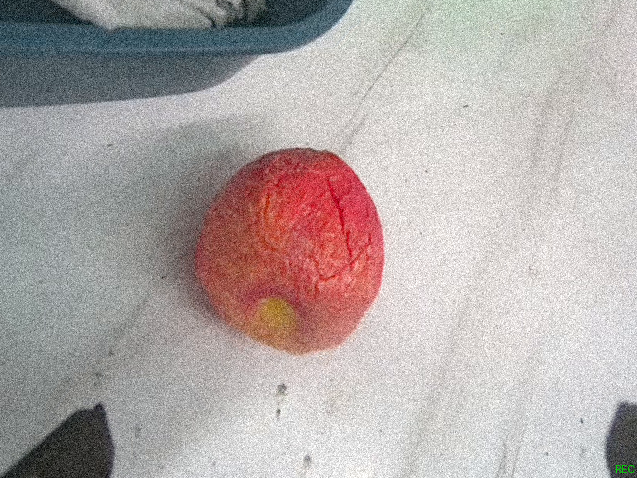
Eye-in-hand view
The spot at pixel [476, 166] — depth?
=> The depth is 26.7 cm.
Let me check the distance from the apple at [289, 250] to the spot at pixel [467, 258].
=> Somewhere around 14.2 cm.
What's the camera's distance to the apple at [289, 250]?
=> Its depth is about 13.3 cm.
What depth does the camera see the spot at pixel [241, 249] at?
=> 13.6 cm or so.
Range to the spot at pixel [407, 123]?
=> That's 24.4 cm.
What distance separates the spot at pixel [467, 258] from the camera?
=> Close to 25.2 cm.
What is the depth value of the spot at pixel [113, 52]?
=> The depth is 10.8 cm.
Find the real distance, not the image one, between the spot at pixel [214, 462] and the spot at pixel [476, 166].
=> Best guess: 17.6 cm.
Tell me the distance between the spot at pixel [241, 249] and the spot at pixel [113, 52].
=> Approximately 5.3 cm.
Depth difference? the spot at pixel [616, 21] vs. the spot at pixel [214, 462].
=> Looks like 23.2 cm.
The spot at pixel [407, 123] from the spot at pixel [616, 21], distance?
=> 29.6 cm or so.
